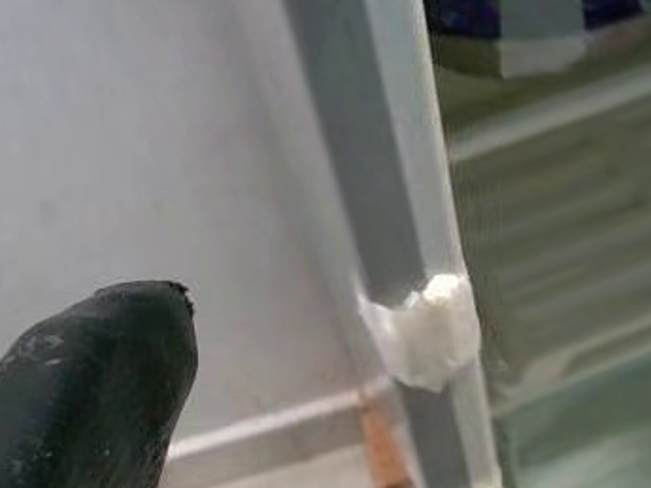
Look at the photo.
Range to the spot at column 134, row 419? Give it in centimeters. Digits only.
8.1

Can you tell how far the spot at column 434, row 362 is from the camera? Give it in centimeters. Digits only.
24.3

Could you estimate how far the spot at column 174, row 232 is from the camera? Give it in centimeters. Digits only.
72.8

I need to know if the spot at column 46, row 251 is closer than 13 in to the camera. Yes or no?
no

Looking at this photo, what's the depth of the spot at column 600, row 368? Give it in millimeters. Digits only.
411

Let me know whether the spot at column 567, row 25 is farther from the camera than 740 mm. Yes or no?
no

